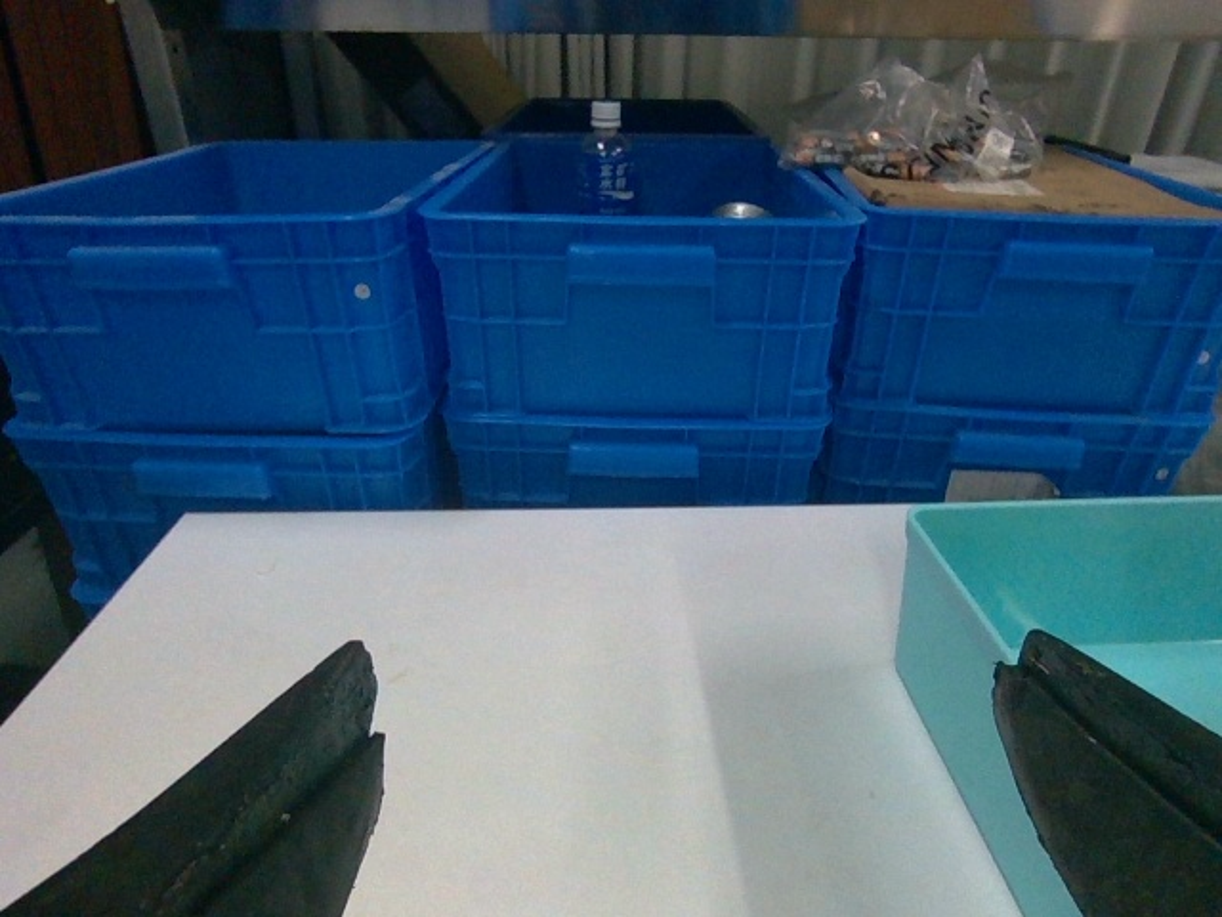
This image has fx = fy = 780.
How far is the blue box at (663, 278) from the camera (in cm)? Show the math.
True span ≈ 28.9 cm
Edges: (442, 278), (841, 278)
Span in pixels = 841 − 442 = 399 px
Distance = focal length × true span / span in pixels = 780 × 28.9 / 399 = 56.5 cm
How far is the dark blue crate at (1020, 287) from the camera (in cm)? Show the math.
True span ≈ 15.7 cm
Edges: (1009, 407), (1028, 214)
Span in pixels = √((1028 − 1009)² + (407 − 214)²) = 194 px
Distance = focal length × true span / span in pixels = 780 × 15.7 / 194 = 63.1 cm
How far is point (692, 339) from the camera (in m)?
0.58
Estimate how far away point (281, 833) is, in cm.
7.7
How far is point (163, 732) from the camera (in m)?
0.41
